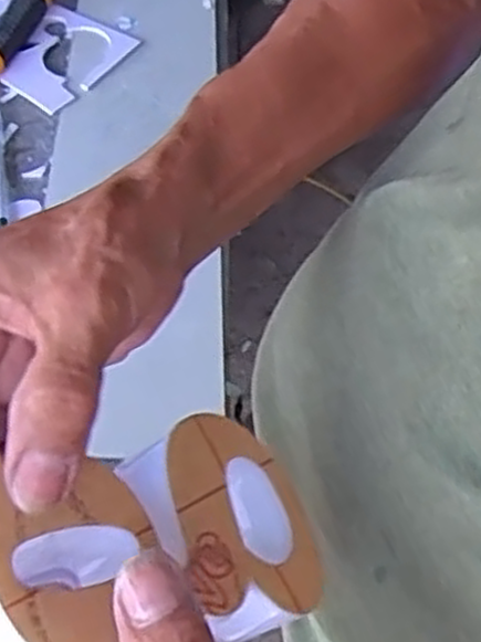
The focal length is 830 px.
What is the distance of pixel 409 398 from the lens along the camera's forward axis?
30.3cm

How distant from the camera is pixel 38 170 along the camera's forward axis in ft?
2.207

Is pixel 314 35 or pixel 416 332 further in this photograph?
pixel 314 35

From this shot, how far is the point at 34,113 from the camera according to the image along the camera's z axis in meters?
0.709

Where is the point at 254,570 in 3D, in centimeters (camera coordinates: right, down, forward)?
(0.4, 8.0, 29.0)

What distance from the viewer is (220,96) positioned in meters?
0.336

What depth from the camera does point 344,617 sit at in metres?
0.338

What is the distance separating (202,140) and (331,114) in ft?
0.239

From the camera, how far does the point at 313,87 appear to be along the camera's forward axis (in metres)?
0.357

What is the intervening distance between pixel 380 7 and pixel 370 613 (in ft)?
0.841

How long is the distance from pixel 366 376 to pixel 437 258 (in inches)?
2.01

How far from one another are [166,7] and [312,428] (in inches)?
23.36

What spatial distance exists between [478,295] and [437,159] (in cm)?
7.2

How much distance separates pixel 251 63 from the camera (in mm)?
351

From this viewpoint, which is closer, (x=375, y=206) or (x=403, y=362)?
(x=403, y=362)

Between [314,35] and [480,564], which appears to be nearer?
[480,564]

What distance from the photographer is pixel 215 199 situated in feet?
1.053

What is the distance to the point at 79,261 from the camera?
0.878 feet

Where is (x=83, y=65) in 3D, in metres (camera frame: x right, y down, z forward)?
(-0.146, -0.238, 0.742)

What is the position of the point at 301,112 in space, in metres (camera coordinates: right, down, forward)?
(0.026, -0.090, 0.352)

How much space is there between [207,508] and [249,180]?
128 millimetres
